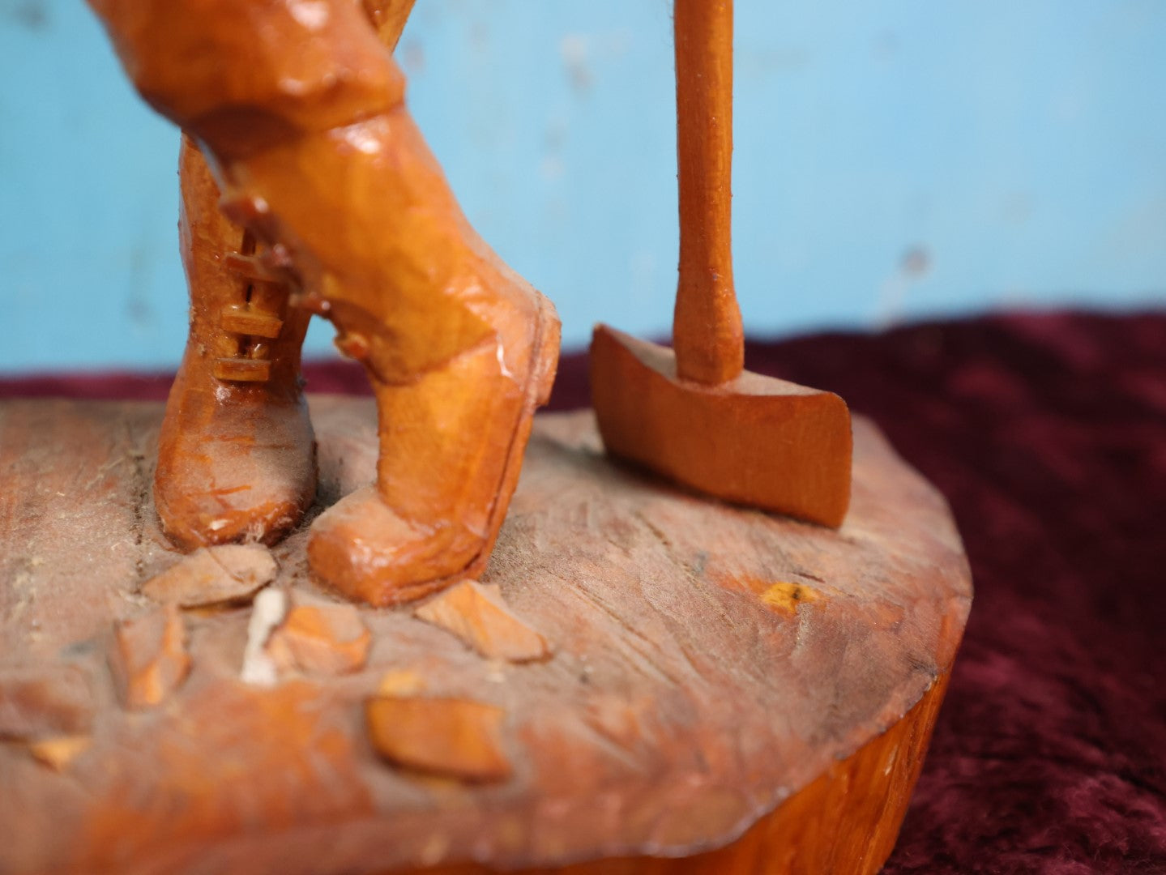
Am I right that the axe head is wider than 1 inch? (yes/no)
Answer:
no
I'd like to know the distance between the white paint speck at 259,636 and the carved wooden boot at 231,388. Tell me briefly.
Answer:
Straight line: 1.4 inches.
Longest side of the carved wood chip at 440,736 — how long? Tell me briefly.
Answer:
0.4 inches, roughly.
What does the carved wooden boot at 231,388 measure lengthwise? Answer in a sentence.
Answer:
It's 1.6 inches long.
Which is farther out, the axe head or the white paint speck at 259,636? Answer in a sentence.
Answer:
That would be the axe head.
